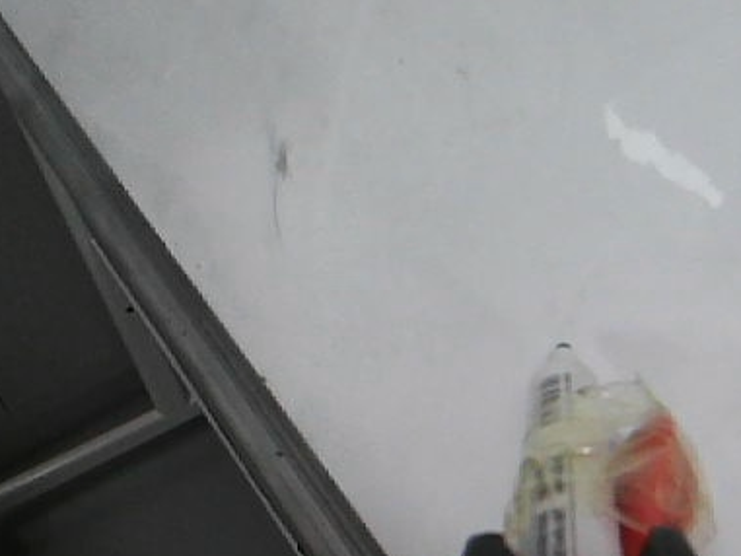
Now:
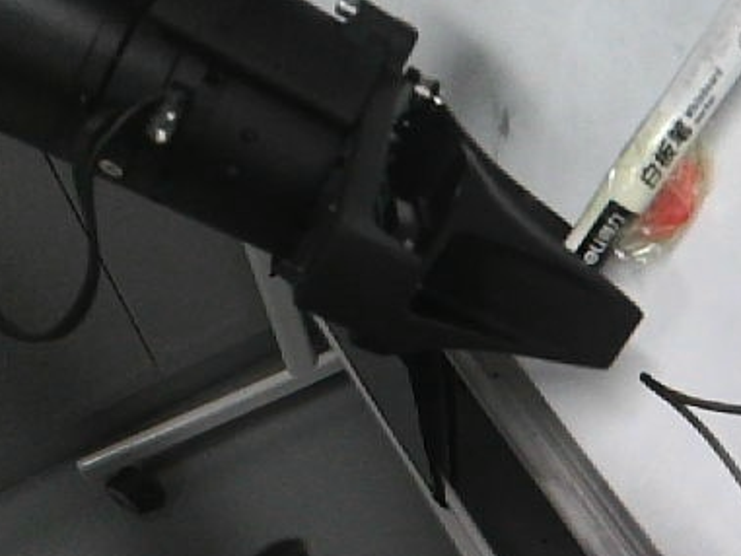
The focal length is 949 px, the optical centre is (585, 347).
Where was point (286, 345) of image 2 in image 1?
[152, 383]
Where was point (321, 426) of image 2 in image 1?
[200, 466]
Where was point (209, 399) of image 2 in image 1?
[71, 445]
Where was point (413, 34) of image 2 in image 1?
moved
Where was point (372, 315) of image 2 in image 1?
moved
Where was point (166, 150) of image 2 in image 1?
moved
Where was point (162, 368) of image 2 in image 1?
[14, 415]
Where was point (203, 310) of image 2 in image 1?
[55, 350]
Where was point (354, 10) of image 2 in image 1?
moved
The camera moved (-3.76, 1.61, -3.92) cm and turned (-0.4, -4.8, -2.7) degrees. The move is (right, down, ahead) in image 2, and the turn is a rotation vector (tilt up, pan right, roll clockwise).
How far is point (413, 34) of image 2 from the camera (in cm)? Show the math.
Match in image 1: it moved, so can't triangulate
Depth by eye ~ 25.0 cm
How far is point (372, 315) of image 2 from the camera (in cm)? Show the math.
Match in image 1: it moved, so can't triangulate
Depth by eye ~ 22.4 cm
